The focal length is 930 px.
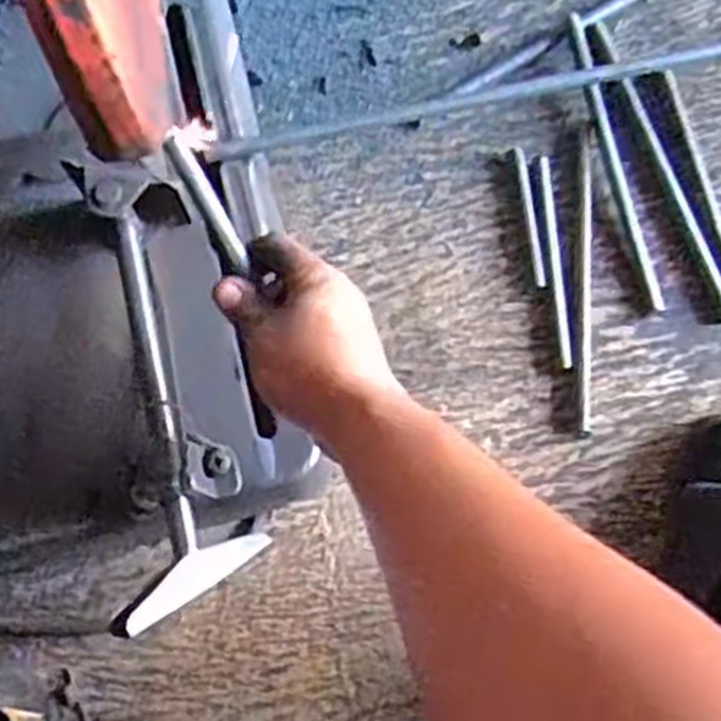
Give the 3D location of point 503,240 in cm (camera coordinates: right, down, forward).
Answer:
(10.8, -9.1, 70.5)

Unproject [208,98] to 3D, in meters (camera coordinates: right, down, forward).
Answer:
(-0.108, -0.187, 0.663)

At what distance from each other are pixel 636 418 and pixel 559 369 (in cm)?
6.5

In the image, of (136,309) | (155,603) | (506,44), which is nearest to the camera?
(155,603)

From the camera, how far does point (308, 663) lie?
25.01 inches

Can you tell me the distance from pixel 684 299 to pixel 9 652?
54.3cm

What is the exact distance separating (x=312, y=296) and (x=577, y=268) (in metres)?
0.300

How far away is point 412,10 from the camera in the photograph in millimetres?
755

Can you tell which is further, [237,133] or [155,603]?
[237,133]

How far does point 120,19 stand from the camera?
0.309m

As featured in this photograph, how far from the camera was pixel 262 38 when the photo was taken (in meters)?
0.746

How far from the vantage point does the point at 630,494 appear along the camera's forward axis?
654 millimetres

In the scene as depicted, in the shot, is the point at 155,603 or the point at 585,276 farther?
the point at 585,276

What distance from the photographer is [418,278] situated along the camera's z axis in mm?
700

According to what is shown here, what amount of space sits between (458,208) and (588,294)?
0.386ft

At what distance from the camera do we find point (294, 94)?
0.737m

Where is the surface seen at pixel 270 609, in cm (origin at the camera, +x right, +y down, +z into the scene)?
(-6.2, 17.3, 64.5)

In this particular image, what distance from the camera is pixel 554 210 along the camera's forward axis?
703 mm

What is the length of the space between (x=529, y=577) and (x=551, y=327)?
407mm

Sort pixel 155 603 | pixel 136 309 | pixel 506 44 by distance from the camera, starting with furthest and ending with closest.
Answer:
1. pixel 506 44
2. pixel 136 309
3. pixel 155 603

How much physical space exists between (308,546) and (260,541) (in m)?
0.074

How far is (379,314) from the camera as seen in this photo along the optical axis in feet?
2.270
